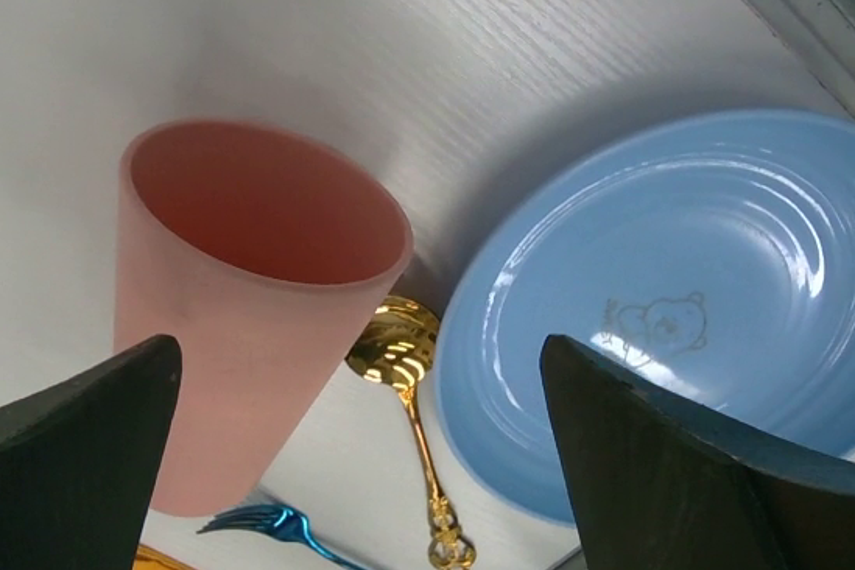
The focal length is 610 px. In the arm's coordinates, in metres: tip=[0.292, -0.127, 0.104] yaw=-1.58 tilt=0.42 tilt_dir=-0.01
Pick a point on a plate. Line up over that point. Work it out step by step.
Plate: at (653, 302)
Where the gripper would land: (358, 319)
Gap right in the image: about 0.121 m
Gap up in the image: about -0.042 m (measured in the arm's xy plane; from this camera angle, the point appears above the landing spot)
Image right, in the arm's axes = (cos(yaw), sin(yaw)) = (cos(-1.58), sin(-1.58)) = (-0.009, -1.000)
Image up, in the arm's axes = (-sin(yaw), cos(yaw)) = (1.000, -0.009)
Move = gap right * image right + gap up * image up = 0.121 * (-0.009, -1.000) + (-0.042) * (1.000, -0.009) = (-0.043, -0.121) m
Target = tip + move = (0.292, -0.127) + (-0.043, -0.121) = (0.249, -0.248) m
Length of the move = sqrt((-0.043)^2 + (-0.121)^2) = 0.128 m
Already lined up (within 0.02 m)? 0.128 >= 0.02, so no
